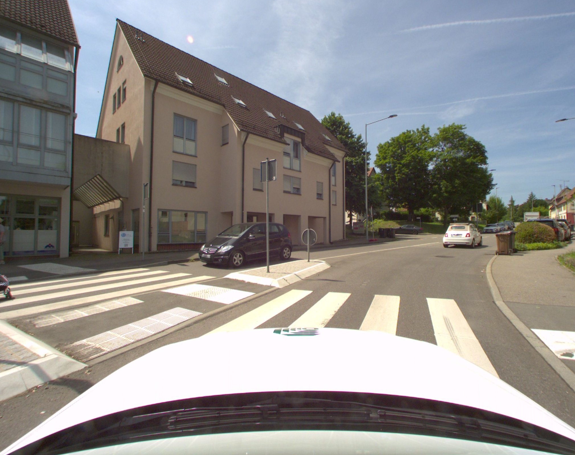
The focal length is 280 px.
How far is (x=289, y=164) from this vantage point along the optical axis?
19.7 metres

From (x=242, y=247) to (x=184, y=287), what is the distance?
11.7ft

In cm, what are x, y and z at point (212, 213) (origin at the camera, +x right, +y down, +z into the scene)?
(-464, -88, 1725)

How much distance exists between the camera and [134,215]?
15706 mm

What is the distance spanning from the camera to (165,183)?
15287 millimetres

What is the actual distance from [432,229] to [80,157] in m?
46.7

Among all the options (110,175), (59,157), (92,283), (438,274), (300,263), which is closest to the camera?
(92,283)

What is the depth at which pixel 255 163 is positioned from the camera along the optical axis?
1745 centimetres

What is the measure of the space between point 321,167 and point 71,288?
730 inches

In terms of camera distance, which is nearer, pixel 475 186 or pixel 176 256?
pixel 176 256

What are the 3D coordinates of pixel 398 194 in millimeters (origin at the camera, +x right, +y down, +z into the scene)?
(18503, -5488, 45526)

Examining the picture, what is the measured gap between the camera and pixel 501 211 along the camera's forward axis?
67.3 metres

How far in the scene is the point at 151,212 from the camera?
581 inches

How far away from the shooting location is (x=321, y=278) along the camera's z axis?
764 centimetres

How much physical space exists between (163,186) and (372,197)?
2105 centimetres

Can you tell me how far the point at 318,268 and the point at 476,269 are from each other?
4.99 meters

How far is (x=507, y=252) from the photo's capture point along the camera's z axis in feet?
37.4

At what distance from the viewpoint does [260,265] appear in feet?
32.8

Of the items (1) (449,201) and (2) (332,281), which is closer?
(2) (332,281)

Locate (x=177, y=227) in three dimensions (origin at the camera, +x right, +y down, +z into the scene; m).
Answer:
(-6.21, -0.02, 15.83)

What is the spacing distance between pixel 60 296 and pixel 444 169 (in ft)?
156

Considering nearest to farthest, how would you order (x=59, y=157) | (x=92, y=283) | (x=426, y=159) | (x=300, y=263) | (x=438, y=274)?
1. (x=92, y=283)
2. (x=438, y=274)
3. (x=300, y=263)
4. (x=59, y=157)
5. (x=426, y=159)
